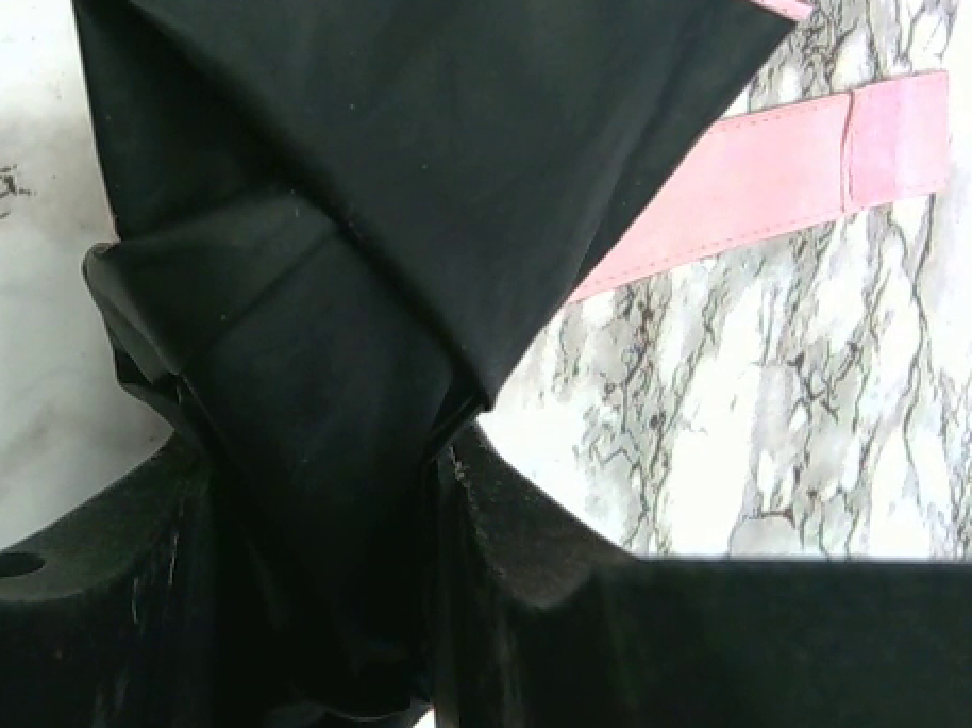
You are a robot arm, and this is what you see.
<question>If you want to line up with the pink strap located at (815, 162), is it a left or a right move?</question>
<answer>right</answer>
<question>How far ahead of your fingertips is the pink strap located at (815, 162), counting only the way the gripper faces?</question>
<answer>2.7 inches</answer>
